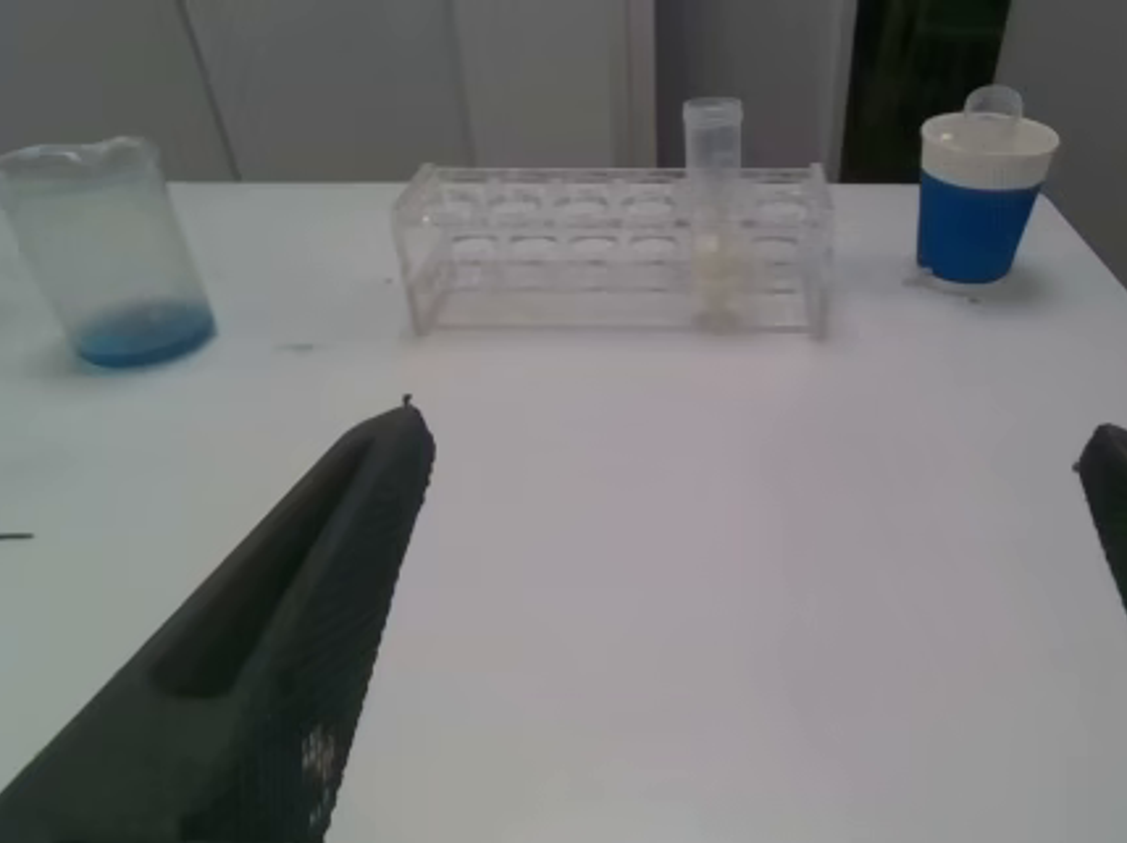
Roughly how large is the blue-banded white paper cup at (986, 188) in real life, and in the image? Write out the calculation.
Physical span ≈ 11.3 cm
Opposite edges: (982, 281), (992, 87)
Span in the image = sqrt((992 - 982)^2 + (281 - 87)^2) = 194 px
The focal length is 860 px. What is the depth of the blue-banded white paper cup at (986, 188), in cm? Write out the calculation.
Distance = focal length * physical span / span in the image = 860 * 11.3 / 194 = 50.1 cm
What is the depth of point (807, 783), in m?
0.28
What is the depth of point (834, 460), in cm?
40.1
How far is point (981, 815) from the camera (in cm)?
26.5
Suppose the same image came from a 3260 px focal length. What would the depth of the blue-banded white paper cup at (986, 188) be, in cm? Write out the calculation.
Distance = focal length * physical span / span in the image = 3260 * 11.3 / 194 = 189.9 cm
